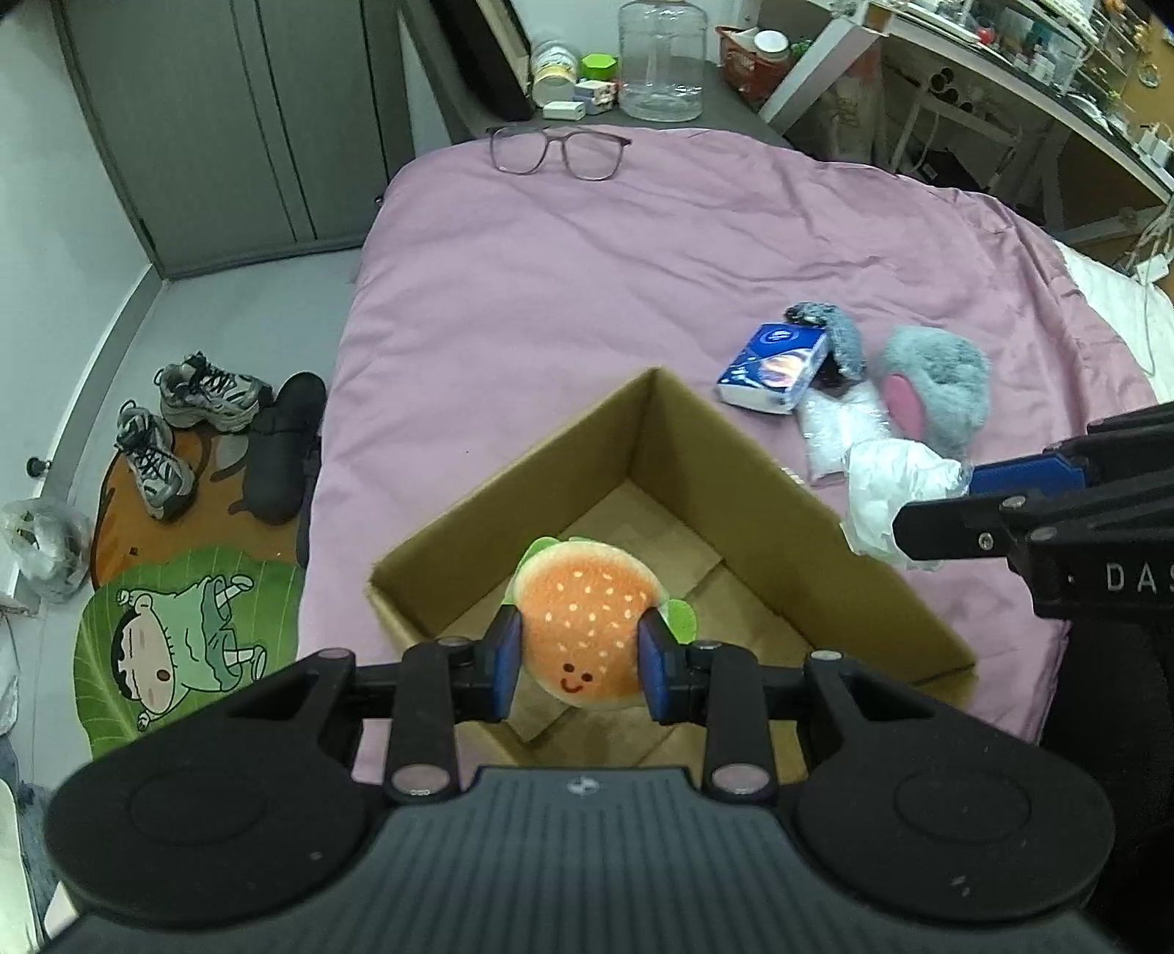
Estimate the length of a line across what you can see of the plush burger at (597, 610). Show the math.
Actual span ≈ 4.6 cm
Edges: (541, 688), (636, 558)
Apparent span = √((636 - 541)² + (688 - 558)²) = 161 px
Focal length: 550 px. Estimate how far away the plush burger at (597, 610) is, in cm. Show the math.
Distance from the camera = focal length · actual span / apparent span = 550 · 4.6 / 161 = 15.7 cm
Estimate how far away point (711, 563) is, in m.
0.29
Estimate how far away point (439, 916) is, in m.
0.04
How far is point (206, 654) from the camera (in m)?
0.66
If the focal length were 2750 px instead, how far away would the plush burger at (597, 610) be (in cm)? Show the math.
Distance from the camera = focal length · actual span / apparent span = 2750 · 4.6 / 161 = 78.6 cm
